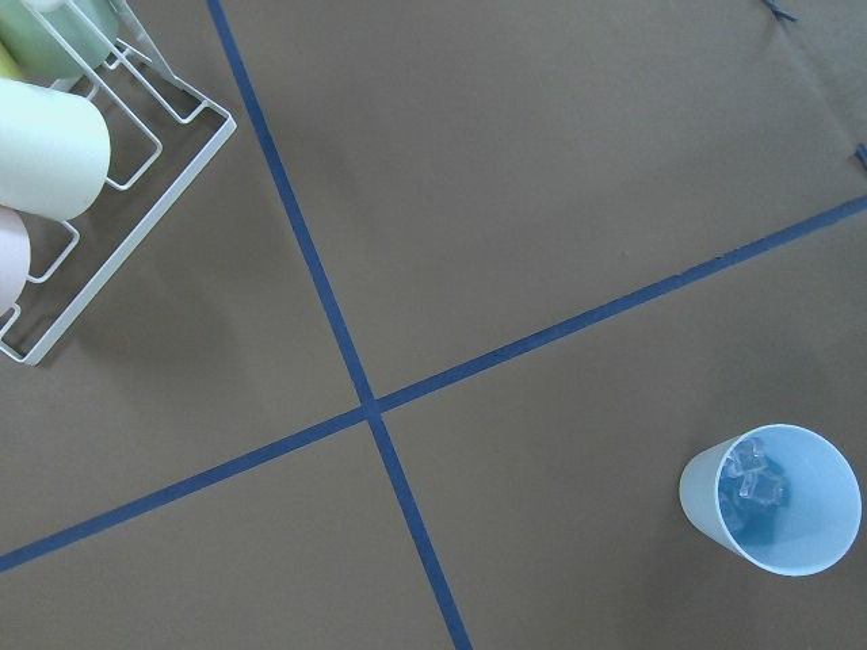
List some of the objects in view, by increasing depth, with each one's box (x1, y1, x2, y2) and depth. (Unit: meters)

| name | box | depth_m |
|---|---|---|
| white cup | [0, 79, 111, 221] | 0.345 |
| light green cup | [0, 42, 23, 80] | 0.345 |
| light green cup | [0, 0, 119, 79] | 0.352 |
| white cup | [0, 206, 31, 316] | 0.353 |
| light blue cup | [680, 424, 862, 576] | 0.358 |
| clear ice cube | [723, 437, 767, 478] | 0.373 |
| clear ice cube | [738, 469, 787, 506] | 0.387 |
| clear ice cube | [718, 492, 746, 534] | 0.394 |
| white dish rack | [0, 0, 236, 366] | 0.474 |

